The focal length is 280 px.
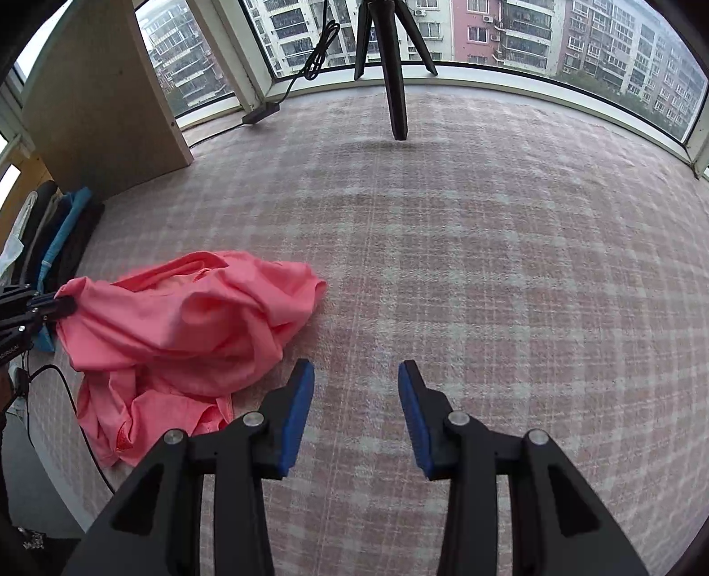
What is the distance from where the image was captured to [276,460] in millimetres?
64

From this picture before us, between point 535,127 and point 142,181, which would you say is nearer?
point 535,127

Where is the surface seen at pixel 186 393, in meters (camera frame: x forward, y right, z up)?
(0.170, -0.128, -0.079)

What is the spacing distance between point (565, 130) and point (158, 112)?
1.790 feet

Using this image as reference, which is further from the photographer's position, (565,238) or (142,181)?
(142,181)

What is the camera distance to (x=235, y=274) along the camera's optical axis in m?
0.149

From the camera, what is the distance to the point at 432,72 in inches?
11.32

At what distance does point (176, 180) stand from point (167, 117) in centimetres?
10.0

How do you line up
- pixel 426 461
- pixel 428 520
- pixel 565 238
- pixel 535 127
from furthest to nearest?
pixel 535 127
pixel 565 238
pixel 428 520
pixel 426 461

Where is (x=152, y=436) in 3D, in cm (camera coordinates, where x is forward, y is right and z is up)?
(14.9, -15.9, -11.5)

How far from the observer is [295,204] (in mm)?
243

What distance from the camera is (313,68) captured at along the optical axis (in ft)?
0.791

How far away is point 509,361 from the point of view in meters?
0.154

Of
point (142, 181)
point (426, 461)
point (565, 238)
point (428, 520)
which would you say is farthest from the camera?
point (142, 181)

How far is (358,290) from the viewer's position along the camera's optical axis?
195mm

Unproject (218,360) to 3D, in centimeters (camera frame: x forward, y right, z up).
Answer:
(16.5, -9.2, -4.8)

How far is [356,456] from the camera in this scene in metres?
0.147

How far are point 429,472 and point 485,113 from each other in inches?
14.13

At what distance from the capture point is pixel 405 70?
303 millimetres

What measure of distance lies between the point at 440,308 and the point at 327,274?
8.6 cm

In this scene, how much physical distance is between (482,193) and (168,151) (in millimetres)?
425

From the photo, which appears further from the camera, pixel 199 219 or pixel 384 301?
pixel 199 219

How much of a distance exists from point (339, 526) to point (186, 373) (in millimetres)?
149
